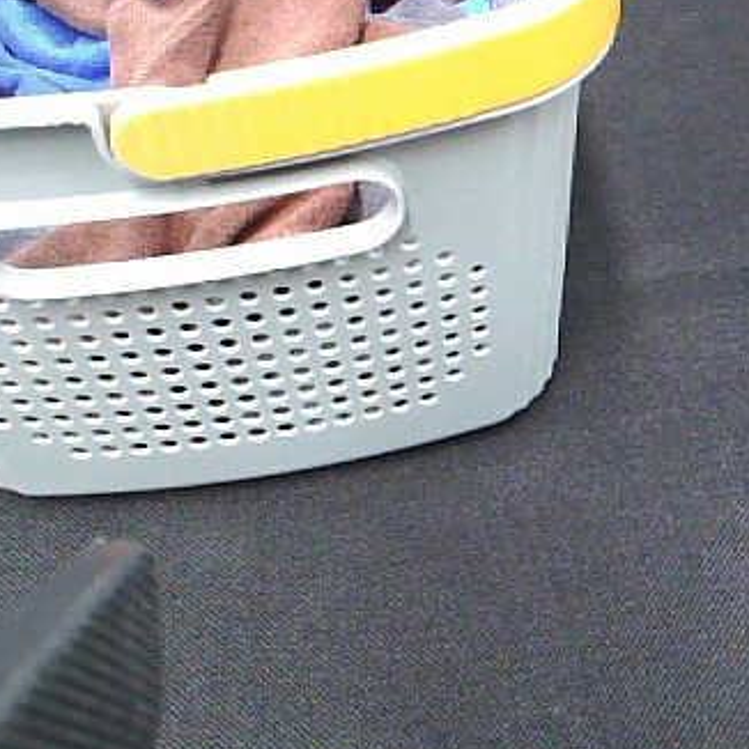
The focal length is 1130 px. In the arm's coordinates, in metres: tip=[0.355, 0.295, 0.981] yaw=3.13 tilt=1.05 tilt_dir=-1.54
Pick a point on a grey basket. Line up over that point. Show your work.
Grey basket: pixel (256, 361)
Spot straight below the gripper: below the image
Gap right in the image ~ -0.073 m
Gap up in the image ~ 0.171 m
Image right, in the arm's axes = (cos(yaw), sin(yaw)) = (cos(3.13), sin(3.13)) = (-1.000, 0.012)
Image up, in the arm's axes = (-sin(yaw), cos(yaw)) = (-0.012, -1.000)
Move = gap right * image right + gap up * image up = -0.073 * (-1.000, 0.012) + 0.171 * (-0.012, -1.000) = (0.071, -0.172) m
Target = tip + move = (0.355, 0.295) + (0.071, -0.172) = (0.426, 0.123) m
Length of the move = sqrt(0.071**2 + (-0.172)**2) = 0.186 m
Lined up before moving (within 0.02 m)? 0.186 >= 0.02, so no
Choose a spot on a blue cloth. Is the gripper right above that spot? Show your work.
Blue cloth: pixel (12, 44)
Spot straight below the gripper: below the image
Gap right in the image ~ -0.194 m
Gap up in the image ~ 0.341 m
Image right, in the arm's axes = (cos(yaw), sin(yaw)) = (cos(3.13), sin(3.13)) = (-1.000, 0.012)
Image up, in the arm's axes = (-sin(yaw), cos(yaw)) = (-0.012, -1.000)
Move = gap right * image right + gap up * image up = -0.194 * (-1.000, 0.012) + 0.341 * (-0.012, -1.000) = (0.190, -0.343) m
Target = tip + move = (0.355, 0.295) + (0.190, -0.343) = (0.545, -0.048) m
Length of the move = sqrt(0.190**2 + (-0.343)**2) = 0.392 m
Lined up (within 0.02 m)? 0.392 >= 0.02, so no
